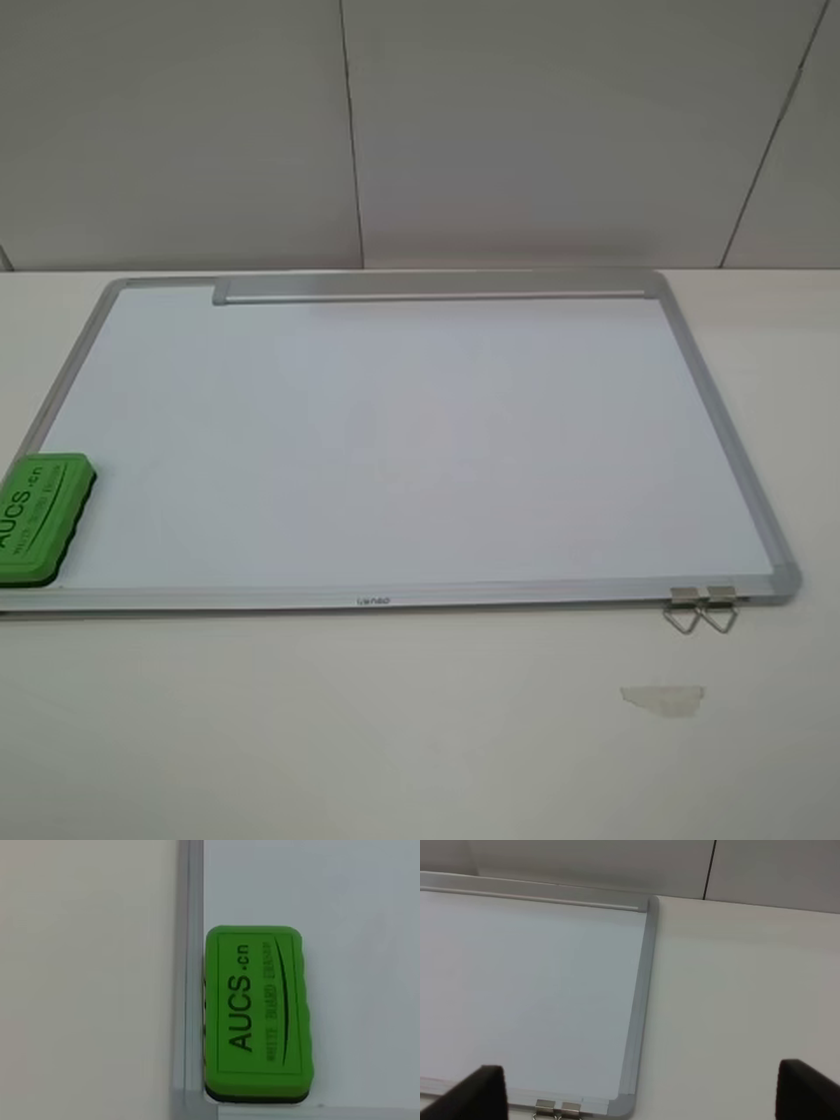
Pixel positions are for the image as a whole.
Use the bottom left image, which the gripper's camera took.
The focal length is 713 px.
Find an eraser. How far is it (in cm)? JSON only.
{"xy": [258, 1013], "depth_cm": 39.7}
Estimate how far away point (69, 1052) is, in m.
0.413
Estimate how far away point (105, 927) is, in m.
0.462
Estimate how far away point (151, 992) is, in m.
0.435
